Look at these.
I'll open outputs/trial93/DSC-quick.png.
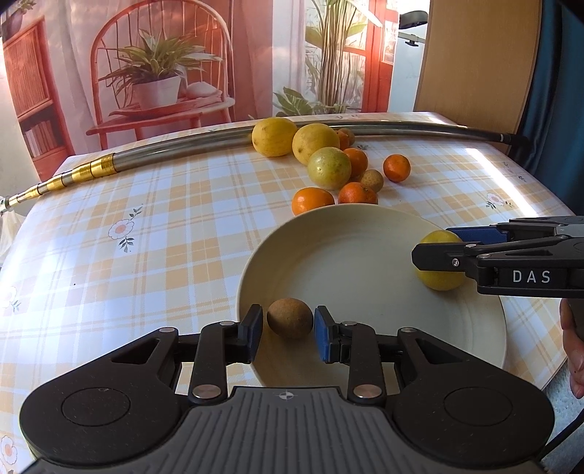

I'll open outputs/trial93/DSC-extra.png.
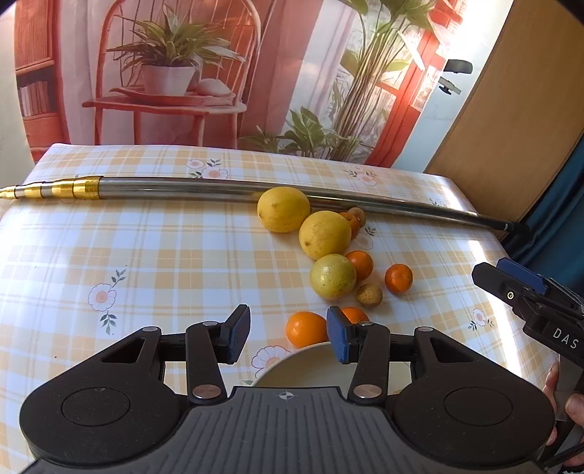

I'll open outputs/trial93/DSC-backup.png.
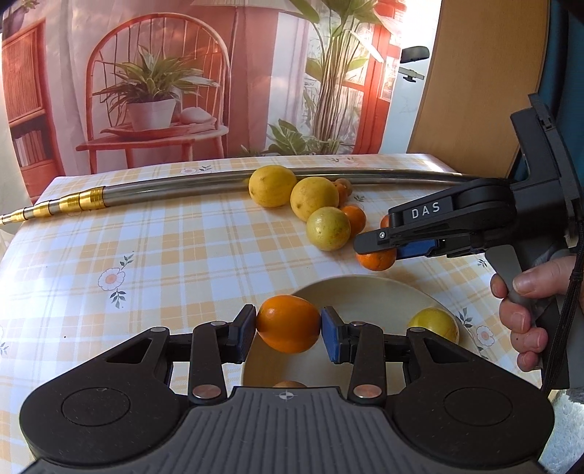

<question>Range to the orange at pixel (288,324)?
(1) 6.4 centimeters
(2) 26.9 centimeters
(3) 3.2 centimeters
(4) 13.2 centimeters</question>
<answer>(4)</answer>
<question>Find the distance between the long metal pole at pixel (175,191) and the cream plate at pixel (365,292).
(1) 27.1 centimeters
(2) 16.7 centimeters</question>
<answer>(1)</answer>
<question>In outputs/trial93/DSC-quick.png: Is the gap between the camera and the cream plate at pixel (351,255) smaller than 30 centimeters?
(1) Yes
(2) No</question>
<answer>(1)</answer>
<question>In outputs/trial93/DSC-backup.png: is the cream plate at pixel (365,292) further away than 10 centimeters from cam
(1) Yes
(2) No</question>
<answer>(1)</answer>
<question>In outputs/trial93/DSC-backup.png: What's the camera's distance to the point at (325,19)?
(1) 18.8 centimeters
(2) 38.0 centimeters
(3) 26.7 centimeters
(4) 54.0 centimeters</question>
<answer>(4)</answer>
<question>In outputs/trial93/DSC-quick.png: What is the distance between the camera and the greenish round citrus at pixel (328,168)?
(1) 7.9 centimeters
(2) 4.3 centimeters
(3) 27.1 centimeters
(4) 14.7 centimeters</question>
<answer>(3)</answer>
